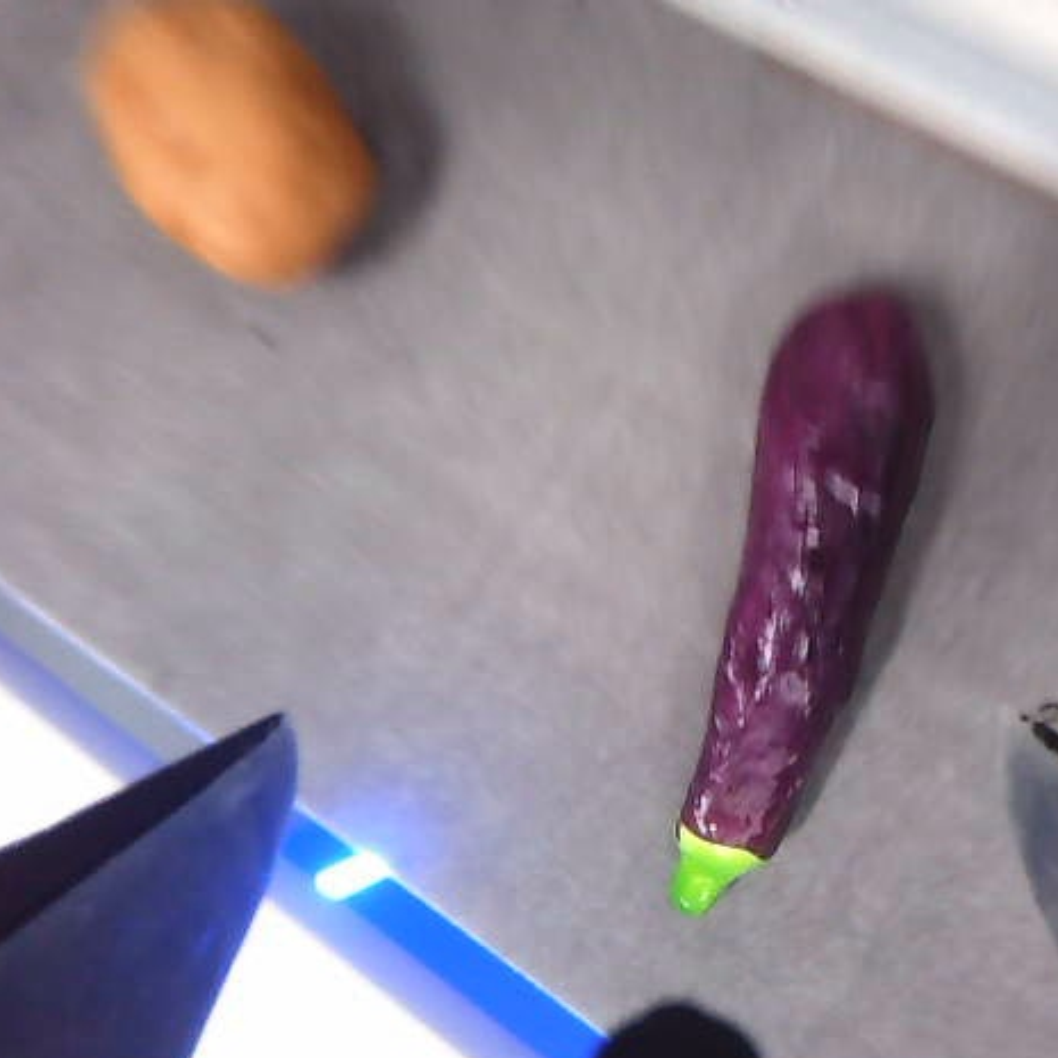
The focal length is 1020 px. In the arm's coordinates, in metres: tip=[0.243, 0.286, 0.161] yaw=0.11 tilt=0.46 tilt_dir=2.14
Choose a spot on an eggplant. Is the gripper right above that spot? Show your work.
Eggplant: at (849, 392)
Going straight down, the gripper lands at: (762, 666)
Gap right in the image ≈ 0.020 m
Gap up in the image ≈ 0.067 m
Image right, in the arm's axes = (cos(yaw), sin(yaw)) = (cos(0.11), sin(0.11)) = (0.994, 0.110)
Image up, in the arm's axes = (-sin(yaw), cos(yaw)) = (-0.110, 0.994)
Move = gap right * image right + gap up * image up = 0.020 * (0.994, 0.110) + 0.067 * (-0.110, 0.994) = (0.013, 0.069) m
New position = tip + move = (0.243, 0.286) + (0.013, 0.069) = (0.256, 0.355) m
Distance to move = sqrt(0.013^2 + 0.069^2) = 0.070 m
Lined up (within 0.02 m)? 0.070 >= 0.02, so no
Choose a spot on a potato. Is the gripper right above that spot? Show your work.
Potato: at (226, 130)
Going straight down, the gripper lands at: (762, 666)
Gap right in the image ≈ -0.132 m
Gap up in the image ≈ 0.131 m
Image right, in the arm's axes = (cos(yaw), sin(yaw)) = (cos(0.11), sin(0.11)) = (0.994, 0.110)
Image up, in the arm's axes = (-sin(yaw), cos(yaw)) = (-0.110, 0.994)
Move = gap right * image right + gap up * image up = -0.132 * (0.994, 0.110) + 0.131 * (-0.110, 0.994) = (-0.146, 0.116) m
New position = tip + move = (0.243, 0.286) + (-0.146, 0.116) = (0.097, 0.402) m
Distance to move = sqrt((-0.146)^2 + 0.116^2) = 0.186 m
Lined up (within 0.02 m)? 0.186 >= 0.02, so no
